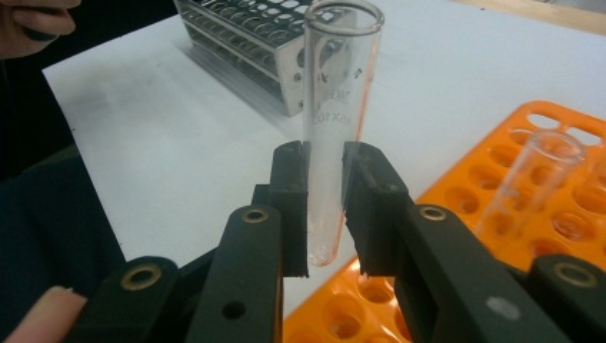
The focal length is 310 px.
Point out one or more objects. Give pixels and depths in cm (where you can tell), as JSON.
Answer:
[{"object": "metal rack", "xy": [265, 43], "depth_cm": 27.1}, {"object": "clear test tube", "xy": [336, 107]}, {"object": "orange rack", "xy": [565, 186], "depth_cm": 16.5}]

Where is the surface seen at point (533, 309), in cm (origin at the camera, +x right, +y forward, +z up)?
(3.6, 4.8, -2.1)

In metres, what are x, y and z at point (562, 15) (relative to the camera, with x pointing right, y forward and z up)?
(0.343, 0.408, 0.206)

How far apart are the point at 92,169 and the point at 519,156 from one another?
0.356 metres

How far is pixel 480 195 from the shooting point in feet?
0.552

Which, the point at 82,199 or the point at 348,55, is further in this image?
the point at 82,199

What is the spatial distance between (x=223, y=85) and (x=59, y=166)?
0.233 meters

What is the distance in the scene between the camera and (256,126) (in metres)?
0.312

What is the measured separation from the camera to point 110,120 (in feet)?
1.164

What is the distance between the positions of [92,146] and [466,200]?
354 mm

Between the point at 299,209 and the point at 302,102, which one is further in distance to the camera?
the point at 302,102

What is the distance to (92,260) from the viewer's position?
0.322m

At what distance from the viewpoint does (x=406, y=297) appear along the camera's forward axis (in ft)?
0.246

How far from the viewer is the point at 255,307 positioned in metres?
0.050

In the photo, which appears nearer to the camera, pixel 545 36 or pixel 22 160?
pixel 545 36

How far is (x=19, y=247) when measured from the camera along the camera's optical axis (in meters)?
0.303

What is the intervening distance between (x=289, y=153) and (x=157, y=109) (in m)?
0.313

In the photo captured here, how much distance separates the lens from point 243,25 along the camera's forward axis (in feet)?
0.982
